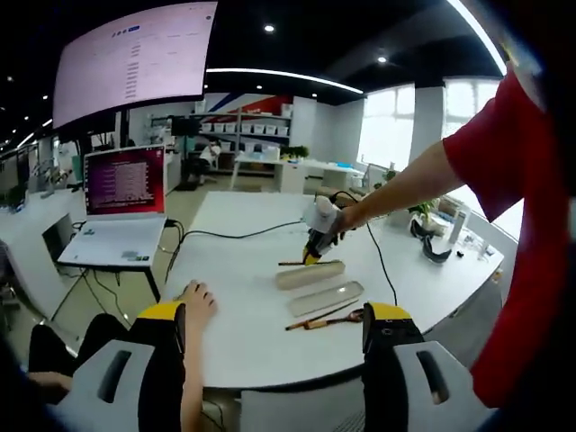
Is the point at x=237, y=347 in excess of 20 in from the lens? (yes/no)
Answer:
no
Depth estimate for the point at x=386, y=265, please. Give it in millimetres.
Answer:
646 mm from the camera.
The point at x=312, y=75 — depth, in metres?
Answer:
Maybe 3.809 m.
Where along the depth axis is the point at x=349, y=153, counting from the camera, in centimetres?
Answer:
Somewhere near 493.0 cm.
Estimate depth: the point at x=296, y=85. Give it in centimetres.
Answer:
About 485.7 cm.
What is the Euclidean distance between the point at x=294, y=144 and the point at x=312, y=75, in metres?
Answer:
The distance is about 2.360 m.
